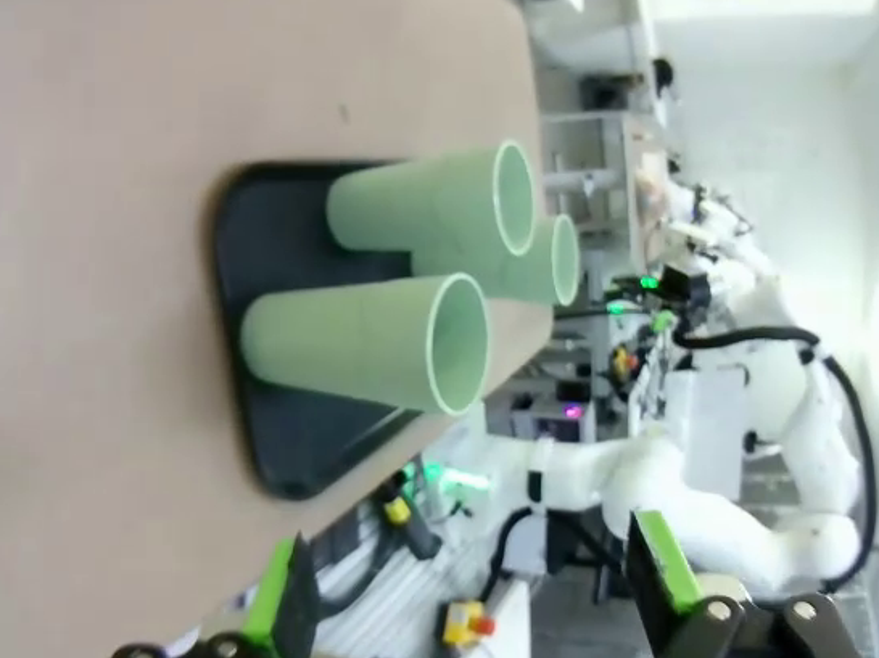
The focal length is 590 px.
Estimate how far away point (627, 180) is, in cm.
217.1
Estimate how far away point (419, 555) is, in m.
0.876
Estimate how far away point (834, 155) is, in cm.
364.4
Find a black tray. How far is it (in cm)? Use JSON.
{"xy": [274, 242], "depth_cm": 43.1}
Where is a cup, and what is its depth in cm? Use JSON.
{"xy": [406, 341], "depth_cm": 33.0}
